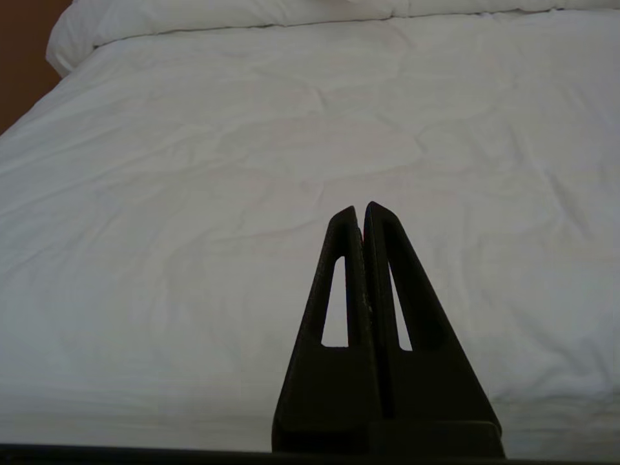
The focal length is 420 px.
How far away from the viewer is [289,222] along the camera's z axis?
49.1 centimetres

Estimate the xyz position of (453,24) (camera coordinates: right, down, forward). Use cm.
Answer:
(34.3, -49.4, 98.2)

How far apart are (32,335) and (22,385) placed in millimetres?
46

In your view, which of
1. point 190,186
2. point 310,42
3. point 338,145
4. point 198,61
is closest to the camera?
point 190,186

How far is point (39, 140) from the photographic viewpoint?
2.150 ft

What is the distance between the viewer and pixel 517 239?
0.451 meters

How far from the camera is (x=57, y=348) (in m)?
0.394

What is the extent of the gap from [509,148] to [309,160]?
288mm

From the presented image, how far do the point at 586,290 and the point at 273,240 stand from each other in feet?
1.063

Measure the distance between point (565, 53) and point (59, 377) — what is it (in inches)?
40.13

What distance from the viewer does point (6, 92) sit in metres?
1.721

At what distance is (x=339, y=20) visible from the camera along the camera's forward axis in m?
1.006

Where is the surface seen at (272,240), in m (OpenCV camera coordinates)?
(-0.042, 0.009, 0.470)

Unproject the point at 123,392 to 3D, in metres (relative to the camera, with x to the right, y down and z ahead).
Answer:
(-0.168, 0.144, 0.378)

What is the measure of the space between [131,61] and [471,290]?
31.93 inches

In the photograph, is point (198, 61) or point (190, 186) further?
point (198, 61)

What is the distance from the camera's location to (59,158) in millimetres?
612

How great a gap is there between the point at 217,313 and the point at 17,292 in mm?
214

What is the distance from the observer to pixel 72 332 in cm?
40.3

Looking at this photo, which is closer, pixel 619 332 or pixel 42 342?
pixel 619 332

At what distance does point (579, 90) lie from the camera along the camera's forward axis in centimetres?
72.0

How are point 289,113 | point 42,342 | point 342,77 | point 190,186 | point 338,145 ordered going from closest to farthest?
point 42,342
point 190,186
point 338,145
point 289,113
point 342,77

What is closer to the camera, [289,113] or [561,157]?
[561,157]
